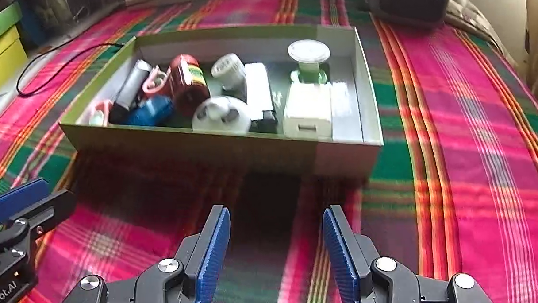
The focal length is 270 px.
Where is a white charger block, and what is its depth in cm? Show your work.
Position in the image: (309, 106)
Endpoints: (284, 110), (331, 111)
Size in pixels = √((331 - 284)² + (111 - 110)²) = 47 px
Physical size ≈ 3.2 cm
Distance from the camera = focal length × physical size / size in pixels = 270 × 3.2 / 47 = 18.4 cm
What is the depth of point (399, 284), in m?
0.066
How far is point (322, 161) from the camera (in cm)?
16.1
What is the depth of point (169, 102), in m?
0.211
